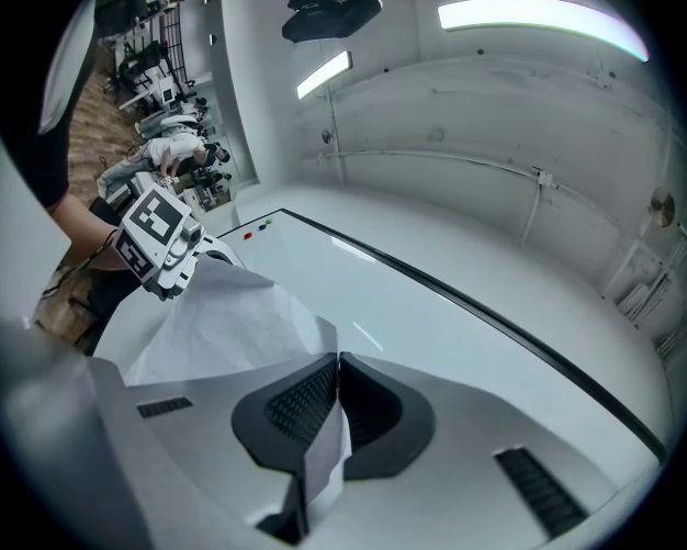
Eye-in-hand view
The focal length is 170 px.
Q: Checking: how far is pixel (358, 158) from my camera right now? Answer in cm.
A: Depth: 196.5 centimetres.
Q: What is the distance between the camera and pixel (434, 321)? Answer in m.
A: 0.168 metres from the camera.
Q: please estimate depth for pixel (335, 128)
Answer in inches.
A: 80.0 inches from the camera.
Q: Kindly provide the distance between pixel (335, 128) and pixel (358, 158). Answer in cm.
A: Roughly 72.1 centimetres.
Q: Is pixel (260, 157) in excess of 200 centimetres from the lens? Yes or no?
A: yes
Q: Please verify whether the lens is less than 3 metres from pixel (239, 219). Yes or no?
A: yes
